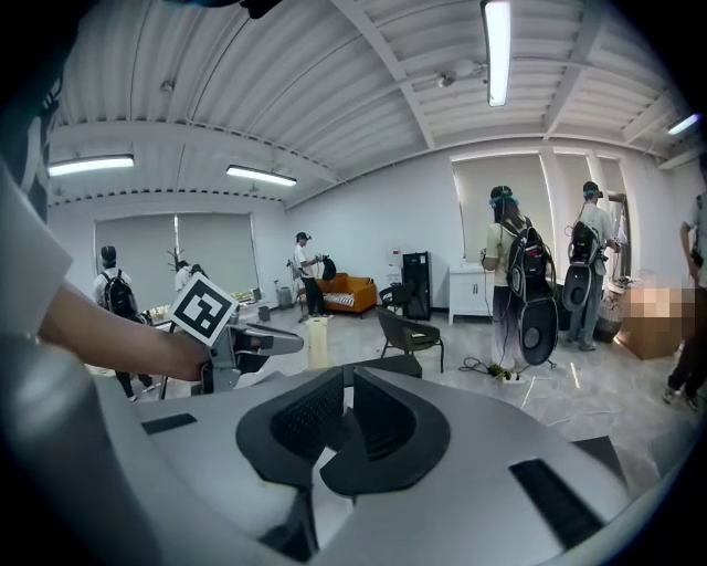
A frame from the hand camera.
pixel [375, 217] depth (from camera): 2946 millimeters
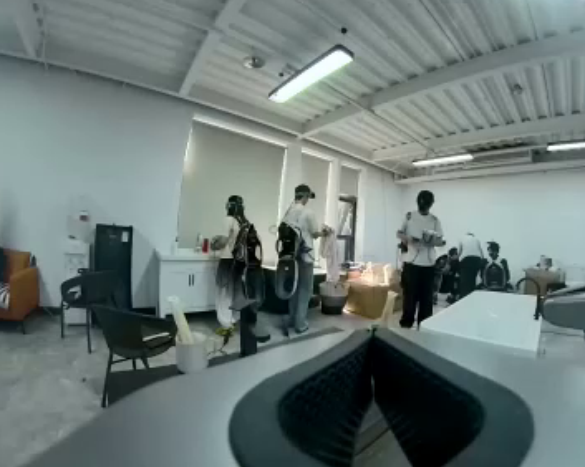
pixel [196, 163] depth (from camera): 3357 millimeters
